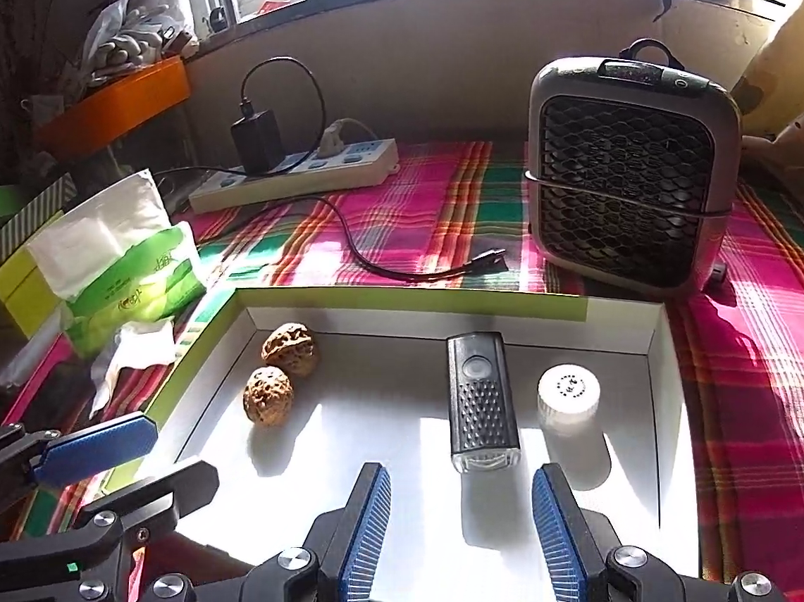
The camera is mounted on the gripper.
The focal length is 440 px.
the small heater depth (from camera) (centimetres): 18
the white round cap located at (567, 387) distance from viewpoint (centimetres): 18
